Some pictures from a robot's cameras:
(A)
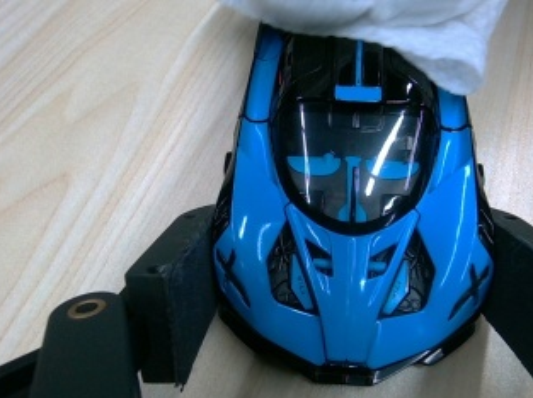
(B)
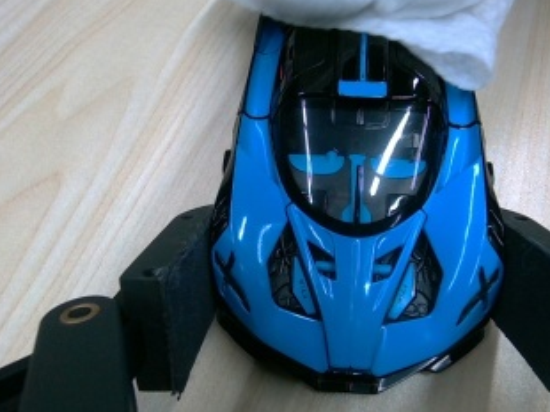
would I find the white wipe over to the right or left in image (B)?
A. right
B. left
A.
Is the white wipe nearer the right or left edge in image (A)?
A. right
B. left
A.
